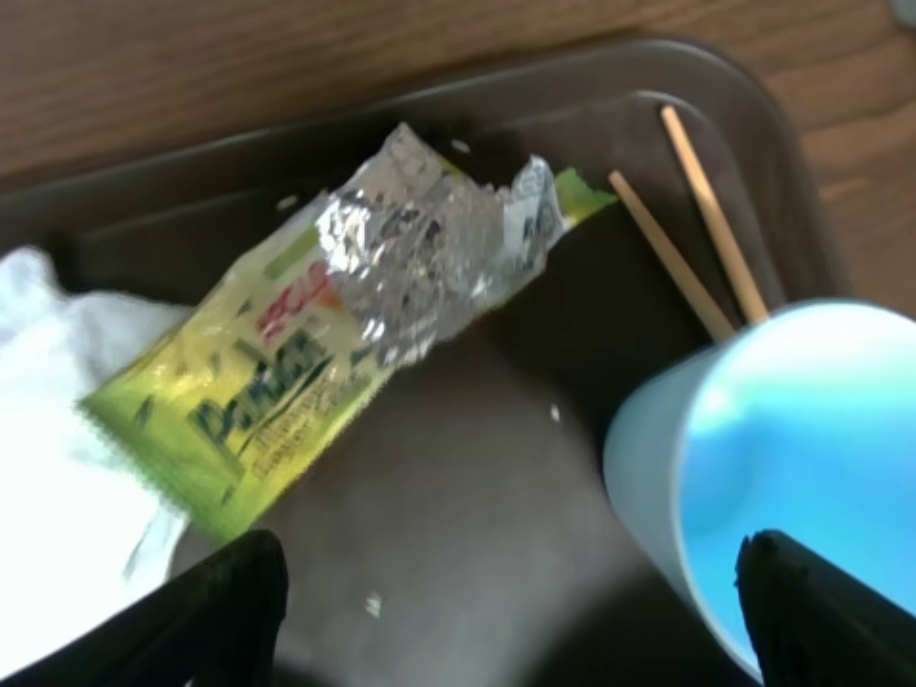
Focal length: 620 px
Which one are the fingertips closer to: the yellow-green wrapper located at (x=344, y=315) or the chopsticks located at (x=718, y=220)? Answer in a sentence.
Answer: Between the yellow-green wrapper located at (x=344, y=315) and the chopsticks located at (x=718, y=220), the closer to the fingers is the yellow-green wrapper.
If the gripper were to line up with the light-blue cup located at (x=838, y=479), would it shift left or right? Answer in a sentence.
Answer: Relative to my fingers, the light-blue cup located at (x=838, y=479) is on my right.
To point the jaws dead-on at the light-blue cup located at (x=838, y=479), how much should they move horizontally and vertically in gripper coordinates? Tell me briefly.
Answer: Move 8.5 cm to the right and 3.1 cm down.
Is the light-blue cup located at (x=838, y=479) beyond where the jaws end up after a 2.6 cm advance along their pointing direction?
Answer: yep
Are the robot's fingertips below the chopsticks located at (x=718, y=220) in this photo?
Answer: Yep.
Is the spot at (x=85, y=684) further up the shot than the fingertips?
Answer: Nope.
